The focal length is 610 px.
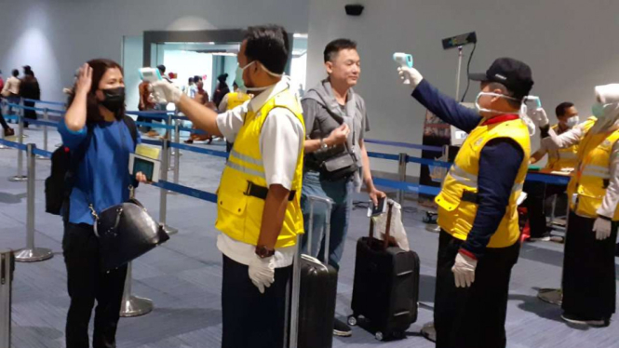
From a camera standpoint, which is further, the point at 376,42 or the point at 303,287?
the point at 376,42

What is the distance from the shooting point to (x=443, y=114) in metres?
3.15

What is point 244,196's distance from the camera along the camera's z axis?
2197 mm

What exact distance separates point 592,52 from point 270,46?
7117mm

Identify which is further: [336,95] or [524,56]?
[524,56]

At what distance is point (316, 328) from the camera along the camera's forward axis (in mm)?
2918

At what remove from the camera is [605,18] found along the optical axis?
7.92 metres

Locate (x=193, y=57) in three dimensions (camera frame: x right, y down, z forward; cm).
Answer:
(-366, -367, 1922)

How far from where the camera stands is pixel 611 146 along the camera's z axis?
4.16 m

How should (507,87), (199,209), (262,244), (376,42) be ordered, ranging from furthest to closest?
(376,42)
(199,209)
(507,87)
(262,244)

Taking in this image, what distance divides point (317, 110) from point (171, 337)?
1612 mm

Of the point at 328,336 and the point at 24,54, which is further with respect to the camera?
the point at 24,54

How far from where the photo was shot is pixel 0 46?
76.2 ft

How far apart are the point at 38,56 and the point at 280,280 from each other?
21925 millimetres

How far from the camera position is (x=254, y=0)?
14.9 m

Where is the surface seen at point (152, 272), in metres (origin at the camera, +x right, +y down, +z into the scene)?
(-1.26, 0.79, 4.91)

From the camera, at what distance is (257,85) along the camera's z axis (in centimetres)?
226

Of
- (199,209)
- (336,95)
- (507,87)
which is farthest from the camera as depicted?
(199,209)

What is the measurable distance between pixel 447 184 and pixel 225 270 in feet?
3.74

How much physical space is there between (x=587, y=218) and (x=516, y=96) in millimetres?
2074

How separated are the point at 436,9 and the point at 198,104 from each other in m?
8.01

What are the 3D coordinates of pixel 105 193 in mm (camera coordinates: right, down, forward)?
(-926, 87, 2777)

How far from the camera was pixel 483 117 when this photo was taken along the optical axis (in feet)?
9.98
